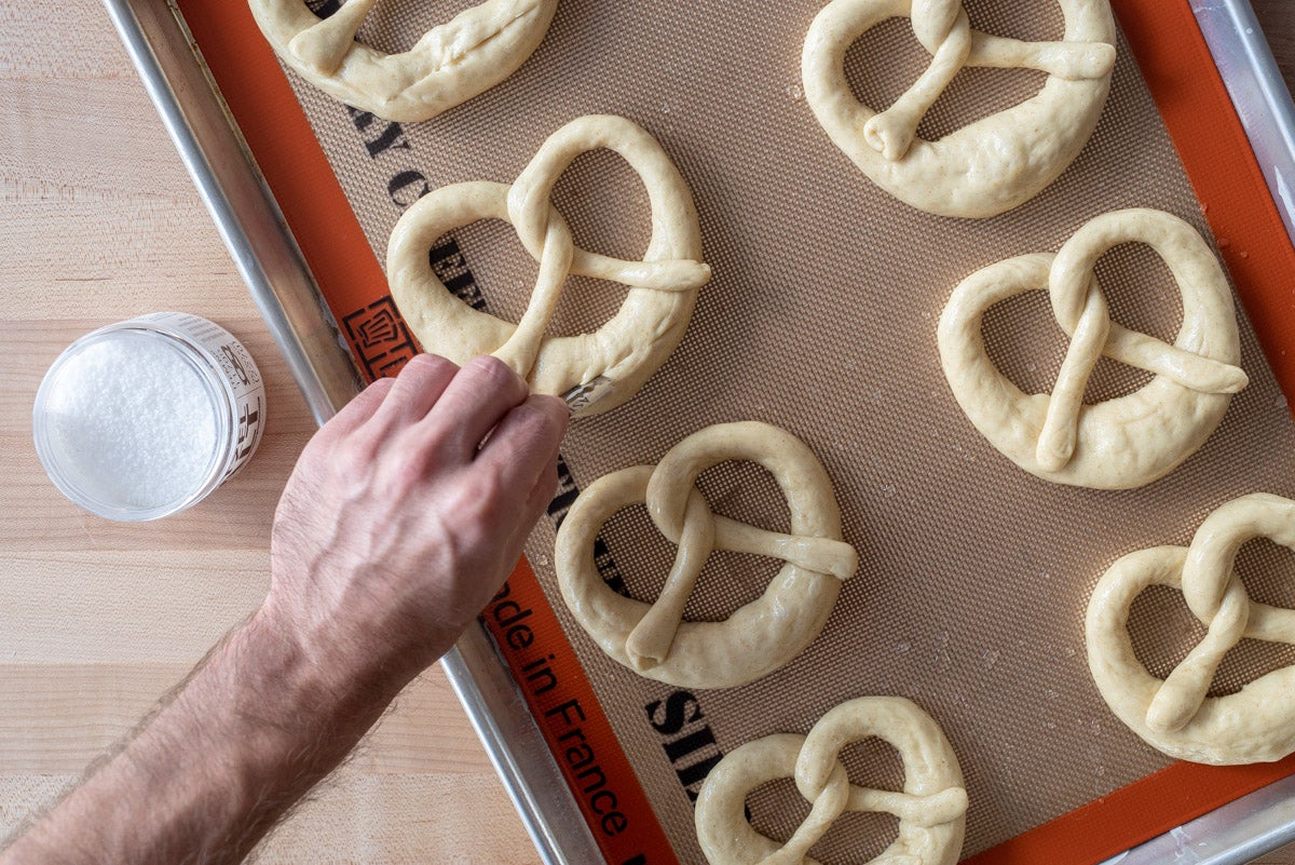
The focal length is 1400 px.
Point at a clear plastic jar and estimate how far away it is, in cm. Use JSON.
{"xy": [149, 416], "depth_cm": 45.8}
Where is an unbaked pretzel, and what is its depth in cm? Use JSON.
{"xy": [558, 260], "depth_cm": 44.6}
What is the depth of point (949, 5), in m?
0.434
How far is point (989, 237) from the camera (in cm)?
45.9
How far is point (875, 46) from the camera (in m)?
0.454
